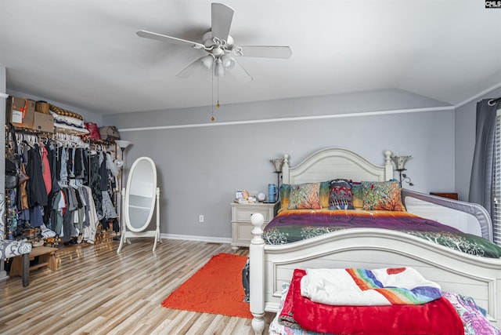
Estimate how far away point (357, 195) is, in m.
3.096
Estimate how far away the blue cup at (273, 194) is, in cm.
388.5
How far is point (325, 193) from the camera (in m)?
3.205
